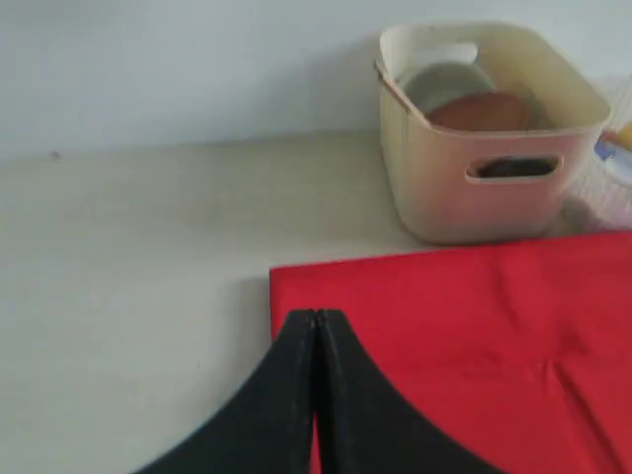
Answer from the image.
In the frame, which way do you look from the red cloth near (504, 340) to find the bin near (446, 204): down or up?
a. down
b. up

b. up

which way do i move the gripper sideways to get away from the bin near (446, 204)?
a. right
b. left

b. left

Along the horizontal axis, does the red cloth near (504, 340) sit right of the gripper?
a. No
b. Yes

b. Yes

